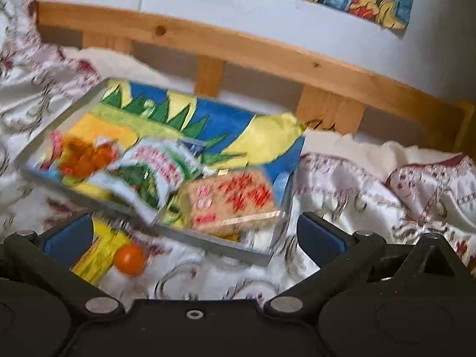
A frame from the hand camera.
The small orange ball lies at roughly 291 mm from the camera.
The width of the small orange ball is 33 mm.
